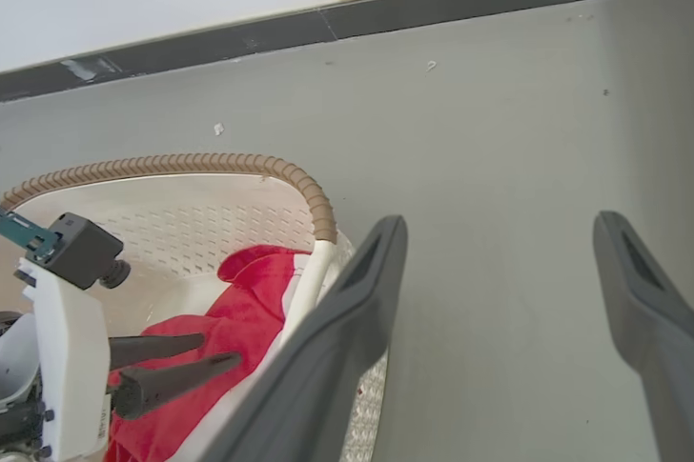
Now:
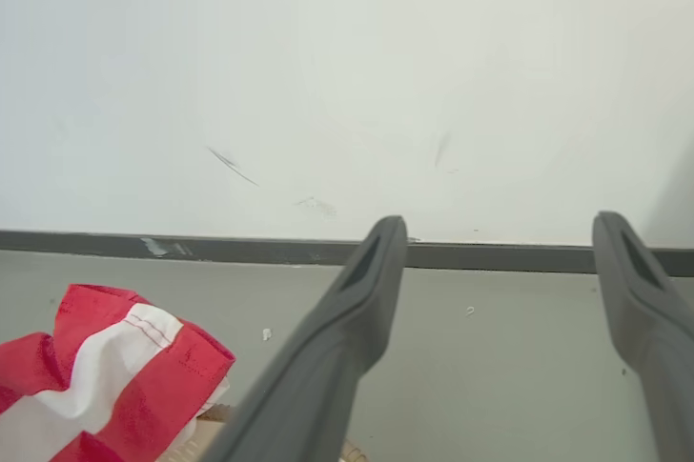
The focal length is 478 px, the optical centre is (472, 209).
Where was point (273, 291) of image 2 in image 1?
[216, 90]
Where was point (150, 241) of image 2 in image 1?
[72, 63]
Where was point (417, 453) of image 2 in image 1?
[391, 210]
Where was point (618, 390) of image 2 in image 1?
[598, 114]
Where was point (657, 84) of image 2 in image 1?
out of view
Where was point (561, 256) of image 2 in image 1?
out of view
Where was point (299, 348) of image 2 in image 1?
on the gripper
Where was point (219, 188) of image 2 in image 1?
out of view
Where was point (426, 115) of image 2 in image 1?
out of view
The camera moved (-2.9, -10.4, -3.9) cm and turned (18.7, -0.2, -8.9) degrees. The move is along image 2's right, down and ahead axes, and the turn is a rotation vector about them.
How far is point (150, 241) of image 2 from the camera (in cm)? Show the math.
Same point in image 1: (72, 63)
Lens distortion: too large to triangulate
Estimated depth ≈ 66.5 cm
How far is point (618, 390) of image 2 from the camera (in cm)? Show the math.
Same point in image 1: (598, 114)
Lens distortion: small
With the camera's turn undone = (598, 114) rotated by (-18.7, 0.2, 8.9) degrees = (600, 292)
Shift in y = 292 − 390 = -98 px
Pixels from centre = 292 − 209 = 83 px
Depth = (focal length × move down − pixels from centre × move ahead) ÷ shift = (478 × (-10.4) − 83 × (-3.9)) ÷ (-98) = (-4971.2 − (-323.7)) ÷ (-98) = -4647.5 ÷ (-98) = 47.4 cm
